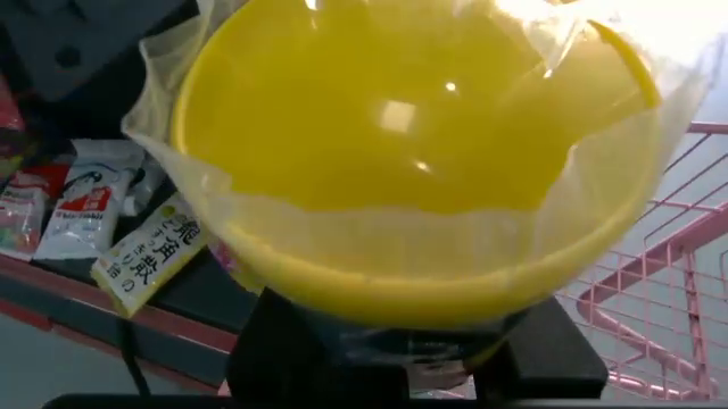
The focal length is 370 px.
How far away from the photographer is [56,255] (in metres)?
0.579

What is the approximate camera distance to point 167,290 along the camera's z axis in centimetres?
52.6

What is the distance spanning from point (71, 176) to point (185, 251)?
0.927 ft

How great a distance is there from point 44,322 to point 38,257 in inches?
22.83

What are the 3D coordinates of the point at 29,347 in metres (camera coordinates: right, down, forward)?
(-0.899, 0.385, 1.018)

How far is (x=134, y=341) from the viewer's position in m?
0.916

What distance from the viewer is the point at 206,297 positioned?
51.0 cm

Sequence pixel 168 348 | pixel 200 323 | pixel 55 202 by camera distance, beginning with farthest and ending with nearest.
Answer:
pixel 168 348, pixel 55 202, pixel 200 323

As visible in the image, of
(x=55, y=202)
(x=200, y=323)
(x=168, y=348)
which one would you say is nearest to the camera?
(x=200, y=323)

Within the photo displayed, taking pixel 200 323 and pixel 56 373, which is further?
pixel 56 373

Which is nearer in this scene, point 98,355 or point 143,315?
point 143,315

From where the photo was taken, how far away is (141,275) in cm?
51.3

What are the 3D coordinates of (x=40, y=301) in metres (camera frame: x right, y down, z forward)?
(-0.874, 0.264, 1.022)

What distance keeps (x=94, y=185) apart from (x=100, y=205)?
4.5 cm

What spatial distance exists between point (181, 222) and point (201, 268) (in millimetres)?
81

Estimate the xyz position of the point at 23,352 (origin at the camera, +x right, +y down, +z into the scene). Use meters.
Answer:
(-0.908, 0.398, 1.013)

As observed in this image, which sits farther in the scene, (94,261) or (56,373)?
(56,373)

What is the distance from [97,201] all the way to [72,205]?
0.047 meters

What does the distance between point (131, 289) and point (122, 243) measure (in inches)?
3.34

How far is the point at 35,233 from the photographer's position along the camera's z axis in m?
0.608

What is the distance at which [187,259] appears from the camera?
1.709ft

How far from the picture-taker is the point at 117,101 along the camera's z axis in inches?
26.46

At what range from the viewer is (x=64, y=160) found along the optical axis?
2.224 ft
